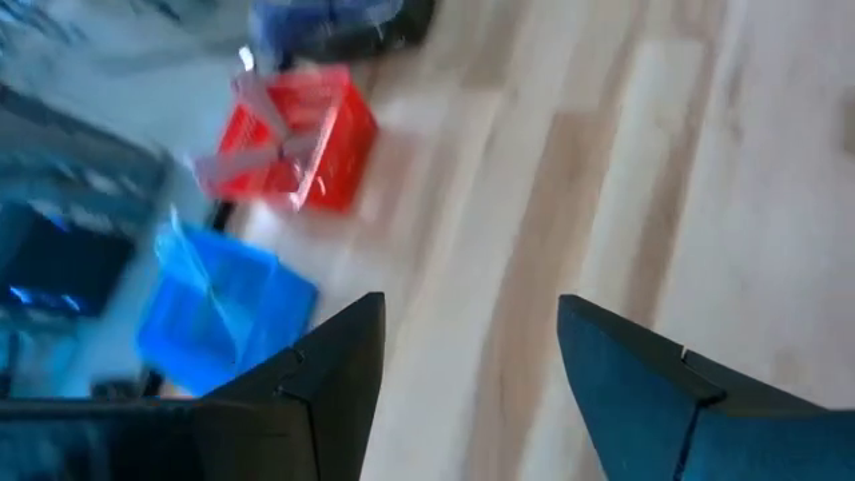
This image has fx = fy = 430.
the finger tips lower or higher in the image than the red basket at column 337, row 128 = lower
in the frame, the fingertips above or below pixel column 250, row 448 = above
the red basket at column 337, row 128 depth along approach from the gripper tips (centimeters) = 24.7
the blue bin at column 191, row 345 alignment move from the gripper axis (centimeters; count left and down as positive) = (+22.7, +16.3)
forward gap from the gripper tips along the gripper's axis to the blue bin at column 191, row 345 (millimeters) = 237
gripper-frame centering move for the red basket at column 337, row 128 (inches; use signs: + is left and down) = (+3.3, -1.0)
